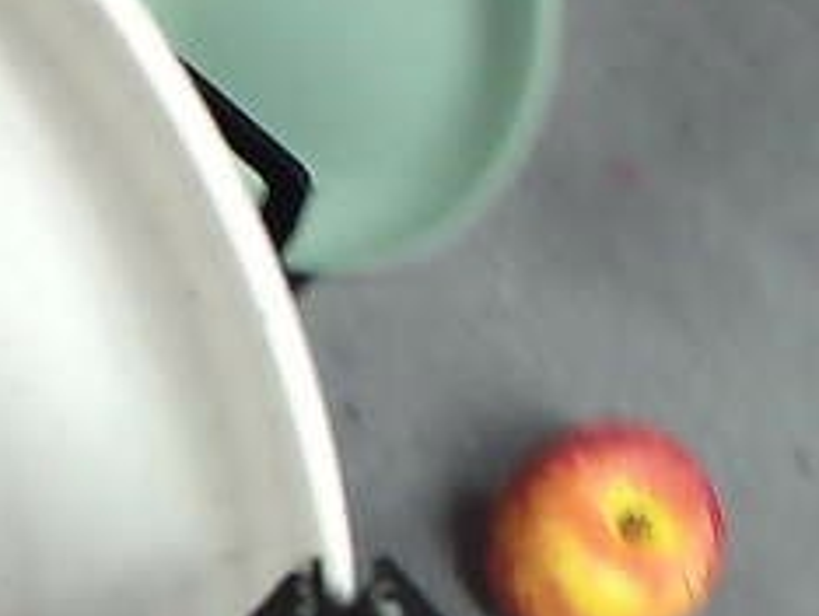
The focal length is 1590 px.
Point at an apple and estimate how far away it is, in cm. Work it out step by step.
Position in the image: (610, 519)
Edges: (491, 539), (722, 539)
Span in pixels = 722 - 491 = 231 px
Actual span ≈ 7.1 cm
Depth = focal length × actual span / span in pixels = 1590 × 7.1 / 231 = 48.9 cm
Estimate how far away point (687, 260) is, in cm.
61.4
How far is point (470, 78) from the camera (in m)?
0.51
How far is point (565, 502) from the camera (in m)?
0.49
